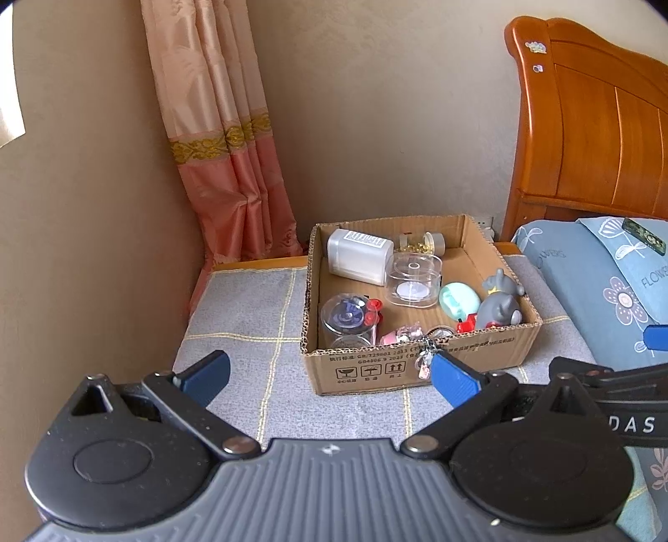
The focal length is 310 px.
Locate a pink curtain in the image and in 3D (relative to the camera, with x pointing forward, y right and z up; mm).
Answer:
(226, 167), at (627, -229, 247)

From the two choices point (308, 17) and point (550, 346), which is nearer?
point (550, 346)

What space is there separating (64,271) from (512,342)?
0.63 m

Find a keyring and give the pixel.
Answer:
[426, 359]

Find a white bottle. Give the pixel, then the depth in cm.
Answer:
[359, 257], 40.7 cm

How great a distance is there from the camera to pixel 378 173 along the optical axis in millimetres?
938

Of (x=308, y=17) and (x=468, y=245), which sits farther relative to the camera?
(x=308, y=17)

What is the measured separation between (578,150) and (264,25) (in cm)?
96.3

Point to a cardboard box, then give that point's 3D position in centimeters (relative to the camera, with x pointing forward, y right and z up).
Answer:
(472,355), at (28.7, 14.3, -7.6)

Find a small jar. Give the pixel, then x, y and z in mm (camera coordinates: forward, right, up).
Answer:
(422, 242), at (484, 147, 60)

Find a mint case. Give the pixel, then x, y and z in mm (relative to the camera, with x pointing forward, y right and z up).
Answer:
(457, 298), at (360, 156, -23)

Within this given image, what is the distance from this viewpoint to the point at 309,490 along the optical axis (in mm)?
47

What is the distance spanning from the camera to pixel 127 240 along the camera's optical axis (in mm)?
524

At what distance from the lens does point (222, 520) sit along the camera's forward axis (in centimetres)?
3.8

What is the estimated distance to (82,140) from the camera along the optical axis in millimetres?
372

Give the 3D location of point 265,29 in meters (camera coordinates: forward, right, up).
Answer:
(0.675, -0.190, 0.729)

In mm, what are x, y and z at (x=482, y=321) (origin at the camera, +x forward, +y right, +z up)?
(289, 154, -43)

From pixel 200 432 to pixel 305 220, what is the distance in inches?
40.81

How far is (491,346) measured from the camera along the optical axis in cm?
28.1

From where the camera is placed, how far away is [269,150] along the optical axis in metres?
0.73

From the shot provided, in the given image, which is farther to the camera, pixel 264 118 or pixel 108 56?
pixel 264 118

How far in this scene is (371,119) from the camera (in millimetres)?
831

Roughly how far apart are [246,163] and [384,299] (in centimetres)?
44.4
